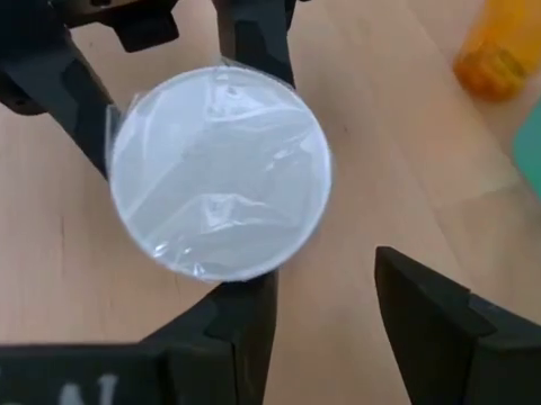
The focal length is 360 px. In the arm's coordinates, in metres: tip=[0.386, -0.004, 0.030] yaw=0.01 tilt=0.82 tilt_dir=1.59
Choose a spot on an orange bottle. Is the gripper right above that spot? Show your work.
Orange bottle: pixel (521, 29)
Where the gripper would land: (327, 293)
Error right in the image ~ 0.087 m
Error up in the image ~ 0.108 m
Image right, in the arm's axes = (cos(yaw), sin(yaw)) = (cos(0.01), sin(0.01)) = (1.000, 0.010)
Image up, in the arm's axes = (-sin(yaw), cos(yaw)) = (-0.010, 1.000)
Move = error right * image right + error up * image up = 0.087 * (1.000, 0.010) + 0.108 * (-0.010, 1.000) = (0.086, 0.109) m
Goal = tip + move = (0.386, -0.004) + (0.086, 0.109) = (0.472, 0.105) m
Length of the move = sqrt(0.086**2 + 0.109**2) = 0.139 m
Lined up (within 0.02 m)? 0.139 >= 0.02, so no
